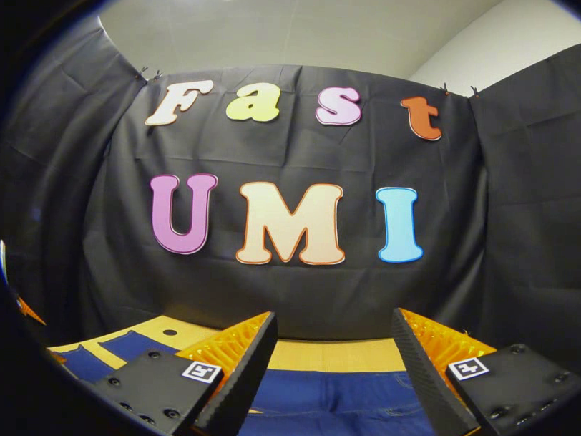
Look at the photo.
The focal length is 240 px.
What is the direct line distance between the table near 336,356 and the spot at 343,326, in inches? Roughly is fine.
Measured point to point, the table near 336,356 and the spot at 343,326 are 6 in apart.
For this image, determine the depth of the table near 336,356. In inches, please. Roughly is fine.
Relative to the camera, the table near 336,356 sits at a depth of 24 in.
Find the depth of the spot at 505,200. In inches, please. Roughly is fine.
In camera coordinates, the spot at 505,200 has a depth of 27 in.
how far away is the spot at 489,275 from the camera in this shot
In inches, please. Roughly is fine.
Along the camera's viewing axis, the spot at 489,275 is 28 in out.
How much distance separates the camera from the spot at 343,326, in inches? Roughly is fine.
The spot at 343,326 is at a depth of 29 in.
